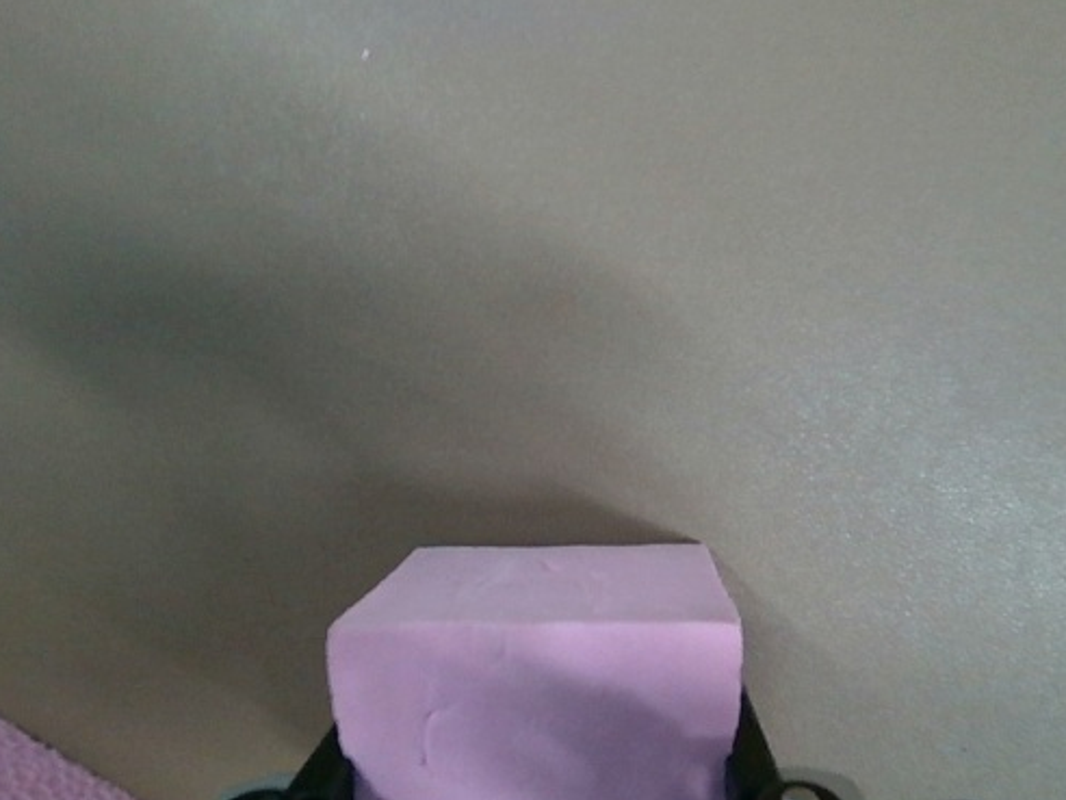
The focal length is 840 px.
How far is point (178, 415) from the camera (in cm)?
18.3
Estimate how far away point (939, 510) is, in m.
0.18
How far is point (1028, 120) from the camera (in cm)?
17.4
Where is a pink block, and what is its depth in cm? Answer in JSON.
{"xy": [538, 701], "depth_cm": 12.0}
